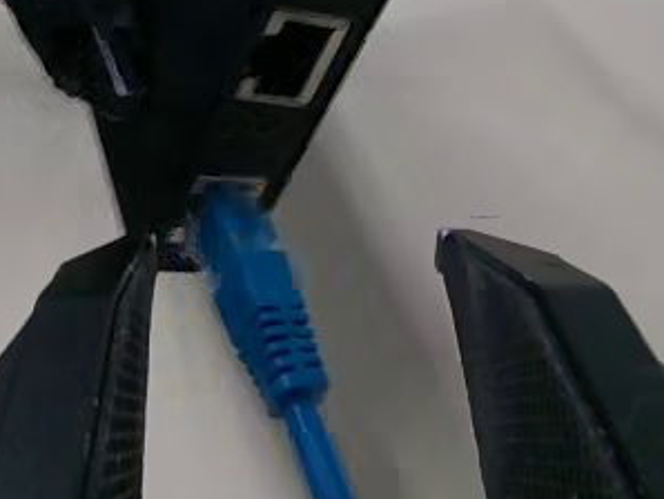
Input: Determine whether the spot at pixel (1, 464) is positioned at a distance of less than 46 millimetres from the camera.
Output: nope
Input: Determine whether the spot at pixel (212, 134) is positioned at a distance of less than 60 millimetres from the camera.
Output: nope
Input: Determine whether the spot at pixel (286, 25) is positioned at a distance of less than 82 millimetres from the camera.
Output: nope
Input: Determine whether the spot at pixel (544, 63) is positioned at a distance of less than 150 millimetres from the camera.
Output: nope
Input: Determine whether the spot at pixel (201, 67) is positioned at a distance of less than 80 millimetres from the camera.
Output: nope
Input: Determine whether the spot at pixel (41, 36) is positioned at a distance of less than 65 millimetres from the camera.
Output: nope
